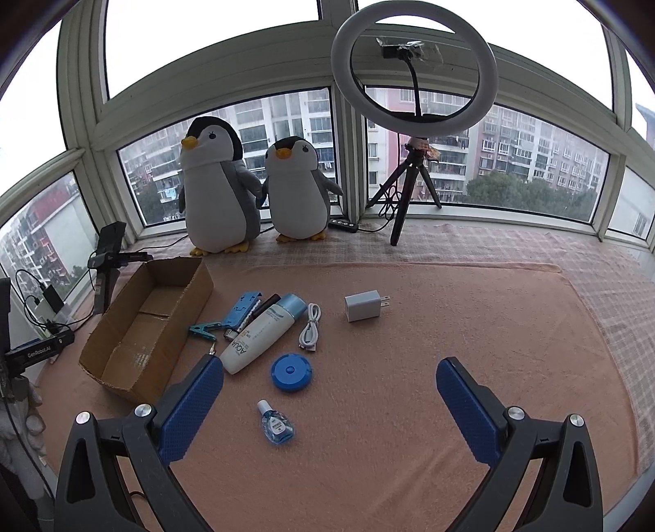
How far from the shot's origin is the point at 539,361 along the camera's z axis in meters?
0.258

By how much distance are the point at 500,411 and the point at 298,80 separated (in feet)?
1.809

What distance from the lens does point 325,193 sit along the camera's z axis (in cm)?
48.2

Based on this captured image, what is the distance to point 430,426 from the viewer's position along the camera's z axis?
0.231 m

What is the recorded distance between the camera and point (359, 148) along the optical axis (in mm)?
462

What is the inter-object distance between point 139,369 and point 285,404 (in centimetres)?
24.5

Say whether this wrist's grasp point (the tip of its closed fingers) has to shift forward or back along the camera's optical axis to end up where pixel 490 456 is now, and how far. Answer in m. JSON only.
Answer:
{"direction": "back", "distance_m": 0.076}

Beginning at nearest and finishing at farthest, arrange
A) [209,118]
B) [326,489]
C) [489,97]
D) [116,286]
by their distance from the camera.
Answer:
[326,489]
[489,97]
[209,118]
[116,286]

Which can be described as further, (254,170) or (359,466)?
(254,170)

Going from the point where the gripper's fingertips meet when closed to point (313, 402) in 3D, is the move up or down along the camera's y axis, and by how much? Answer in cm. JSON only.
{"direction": "down", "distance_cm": 10.0}

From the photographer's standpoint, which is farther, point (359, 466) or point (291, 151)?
point (291, 151)

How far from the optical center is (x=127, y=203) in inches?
22.22

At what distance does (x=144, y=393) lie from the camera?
0.768 ft

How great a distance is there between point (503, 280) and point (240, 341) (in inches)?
17.89

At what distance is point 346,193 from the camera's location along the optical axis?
537 mm

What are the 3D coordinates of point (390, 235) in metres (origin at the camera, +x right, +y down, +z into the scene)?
(0.124, -0.098, 0.491)

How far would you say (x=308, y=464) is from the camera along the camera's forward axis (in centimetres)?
21.4

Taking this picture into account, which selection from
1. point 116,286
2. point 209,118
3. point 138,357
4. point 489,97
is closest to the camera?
point 489,97

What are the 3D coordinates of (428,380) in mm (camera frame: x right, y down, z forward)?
(120, 117, 275)

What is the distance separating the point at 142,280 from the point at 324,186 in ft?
1.357

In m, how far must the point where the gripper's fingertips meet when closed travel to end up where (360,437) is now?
0.168

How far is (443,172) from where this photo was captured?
52.5 centimetres

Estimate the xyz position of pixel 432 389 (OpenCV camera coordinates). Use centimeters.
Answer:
(12.4, 12.6, 26.5)

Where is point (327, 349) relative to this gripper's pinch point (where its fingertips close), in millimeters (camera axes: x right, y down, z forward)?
(-3, 49, 195)

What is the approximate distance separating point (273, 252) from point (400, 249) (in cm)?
25.4

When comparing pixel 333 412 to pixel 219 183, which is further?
pixel 219 183

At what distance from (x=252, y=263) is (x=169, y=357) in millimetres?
247
